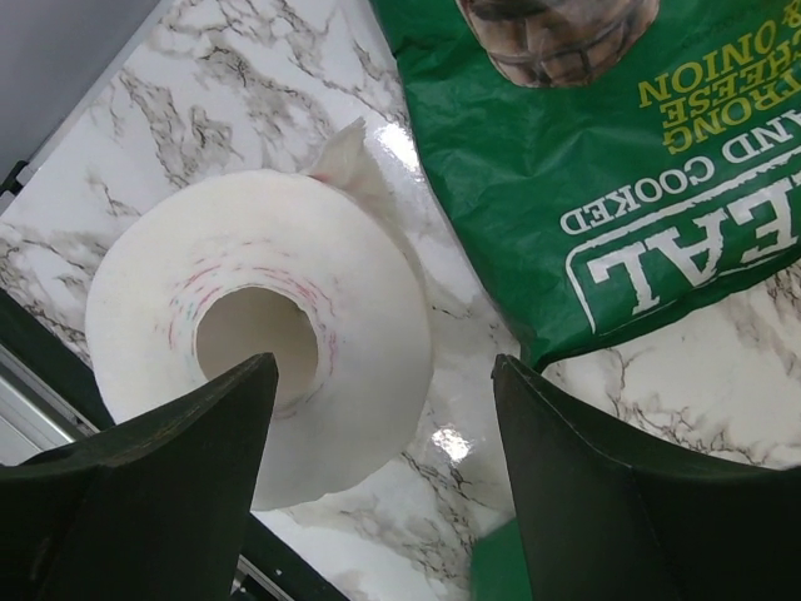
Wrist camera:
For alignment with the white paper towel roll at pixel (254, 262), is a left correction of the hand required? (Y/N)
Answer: Y.
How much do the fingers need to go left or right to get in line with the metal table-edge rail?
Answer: Left 7.9 inches.
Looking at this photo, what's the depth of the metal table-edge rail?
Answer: Approx. 11.1 inches.
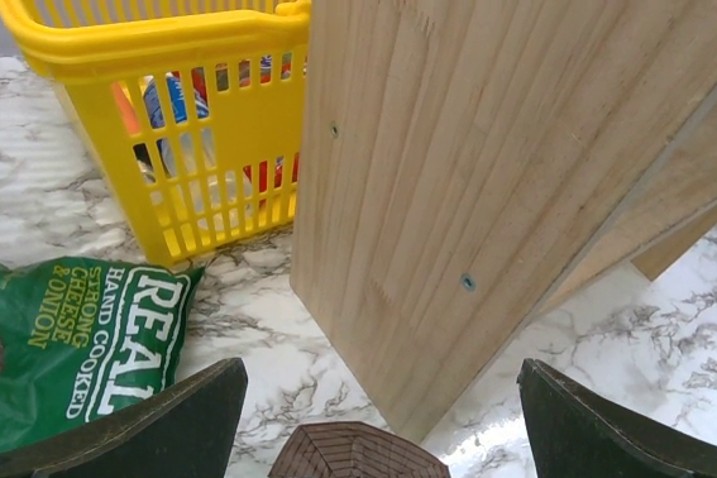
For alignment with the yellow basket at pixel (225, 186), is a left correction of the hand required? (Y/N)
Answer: Y.
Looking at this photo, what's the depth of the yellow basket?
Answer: Approx. 16.0 inches.
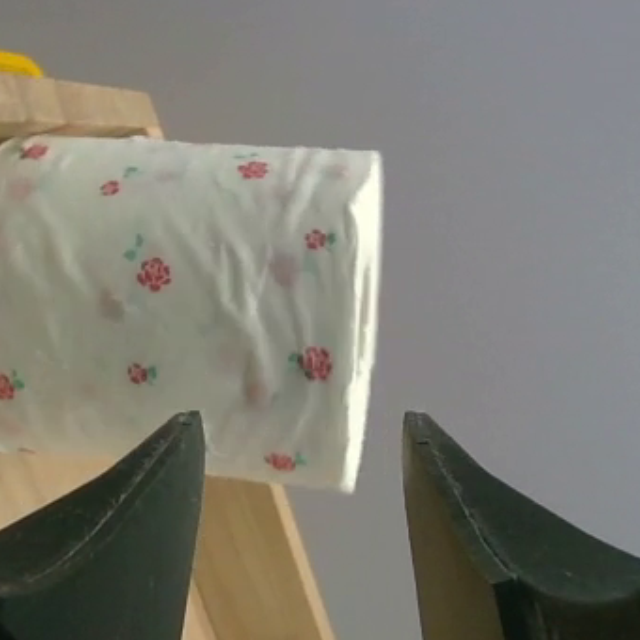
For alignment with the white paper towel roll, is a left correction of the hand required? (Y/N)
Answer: Y.
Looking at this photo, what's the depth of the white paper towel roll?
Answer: Approx. 7.7 inches.
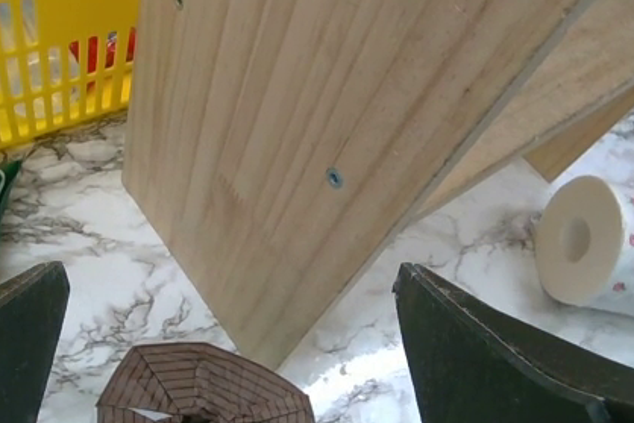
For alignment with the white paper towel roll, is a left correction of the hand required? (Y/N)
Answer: N.
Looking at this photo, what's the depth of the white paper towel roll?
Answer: Approx. 17.8 inches.
